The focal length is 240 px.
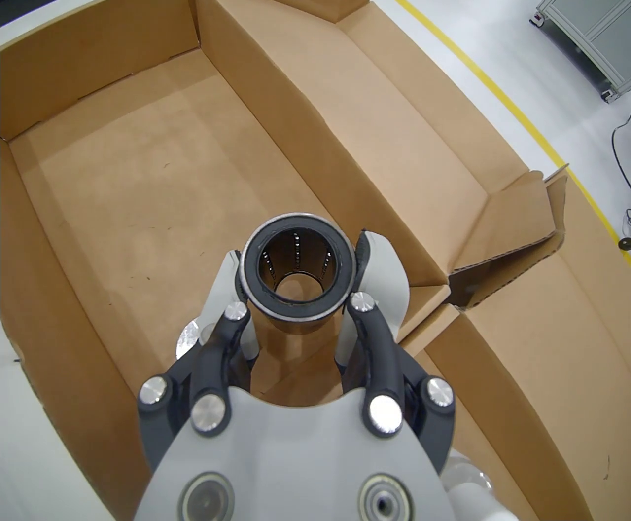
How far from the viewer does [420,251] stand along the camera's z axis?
0.147 m

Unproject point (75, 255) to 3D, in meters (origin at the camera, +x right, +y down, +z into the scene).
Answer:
(-0.180, 0.003, 0.176)

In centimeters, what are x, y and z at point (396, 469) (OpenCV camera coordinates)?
(2.0, 4.7, 4.8)

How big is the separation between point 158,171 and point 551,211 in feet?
0.981

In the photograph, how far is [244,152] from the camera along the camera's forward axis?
0.214 meters

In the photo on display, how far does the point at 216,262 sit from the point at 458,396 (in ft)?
0.768

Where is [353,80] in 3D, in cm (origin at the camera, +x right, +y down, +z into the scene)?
(4.4, -16.1, 21.5)

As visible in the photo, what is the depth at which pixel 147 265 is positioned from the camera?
182mm

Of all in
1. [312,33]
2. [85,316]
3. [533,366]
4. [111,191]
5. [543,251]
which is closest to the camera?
[543,251]

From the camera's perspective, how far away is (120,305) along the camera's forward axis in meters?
0.173

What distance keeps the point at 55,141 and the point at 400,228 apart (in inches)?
11.71

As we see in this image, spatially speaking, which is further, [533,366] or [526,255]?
[533,366]

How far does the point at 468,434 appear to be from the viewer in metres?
0.185

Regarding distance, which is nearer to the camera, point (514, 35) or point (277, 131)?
point (277, 131)

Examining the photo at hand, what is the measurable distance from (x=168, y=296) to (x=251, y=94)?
18.5 cm

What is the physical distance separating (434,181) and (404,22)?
69.68 inches

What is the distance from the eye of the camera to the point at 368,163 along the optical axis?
0.507 feet

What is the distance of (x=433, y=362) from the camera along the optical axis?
0.638 ft

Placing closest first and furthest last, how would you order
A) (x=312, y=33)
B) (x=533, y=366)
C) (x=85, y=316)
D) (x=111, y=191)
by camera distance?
(x=533, y=366)
(x=85, y=316)
(x=111, y=191)
(x=312, y=33)

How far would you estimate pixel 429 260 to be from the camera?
5.71 inches

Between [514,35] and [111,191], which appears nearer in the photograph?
[111,191]

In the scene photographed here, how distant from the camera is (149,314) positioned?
17.5 centimetres

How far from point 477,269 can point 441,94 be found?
26.4cm
